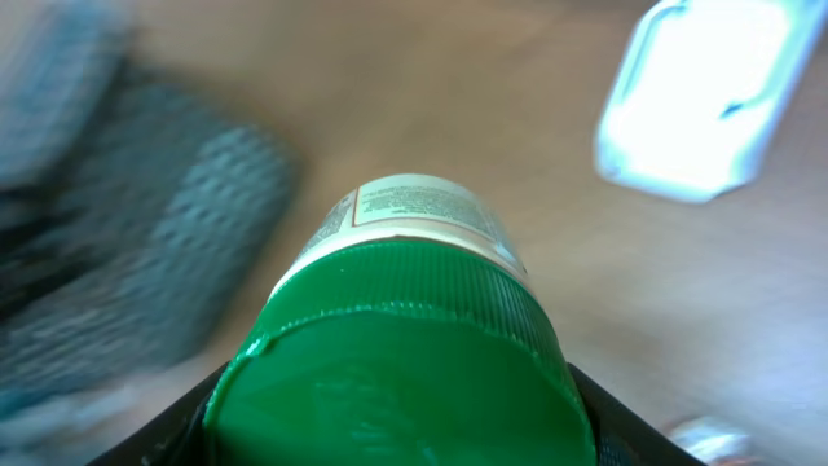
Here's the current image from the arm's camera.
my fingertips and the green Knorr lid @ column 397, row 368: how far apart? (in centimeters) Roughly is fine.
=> 4 cm.
